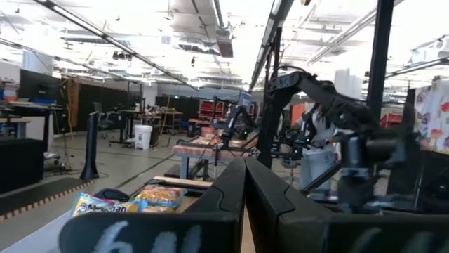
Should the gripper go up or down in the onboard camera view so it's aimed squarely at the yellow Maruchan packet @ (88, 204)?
down

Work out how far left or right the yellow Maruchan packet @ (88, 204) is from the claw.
left: 10.5 inches

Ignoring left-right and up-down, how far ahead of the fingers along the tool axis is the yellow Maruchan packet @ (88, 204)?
9.7 inches

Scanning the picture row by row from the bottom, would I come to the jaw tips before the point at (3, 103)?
yes

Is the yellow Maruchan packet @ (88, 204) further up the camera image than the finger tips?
no

